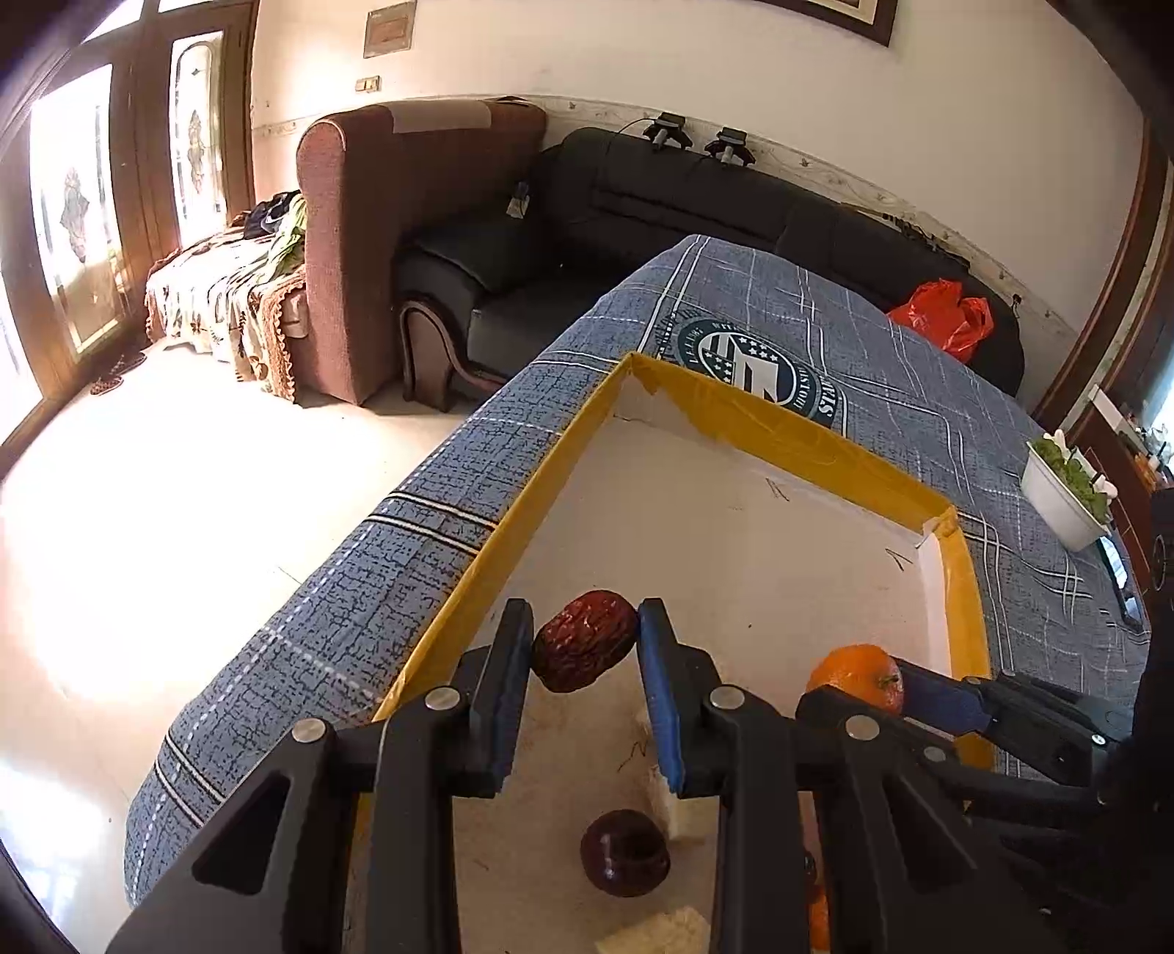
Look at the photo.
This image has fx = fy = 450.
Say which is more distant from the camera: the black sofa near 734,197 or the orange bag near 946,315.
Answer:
the black sofa
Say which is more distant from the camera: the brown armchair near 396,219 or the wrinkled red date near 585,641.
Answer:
the brown armchair
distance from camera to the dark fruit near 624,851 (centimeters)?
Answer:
9.8 cm
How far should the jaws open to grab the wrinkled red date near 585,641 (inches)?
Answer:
0.8 in
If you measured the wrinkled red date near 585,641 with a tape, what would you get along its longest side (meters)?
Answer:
0.031 m
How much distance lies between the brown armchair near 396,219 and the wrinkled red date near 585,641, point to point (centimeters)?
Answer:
125.5 cm
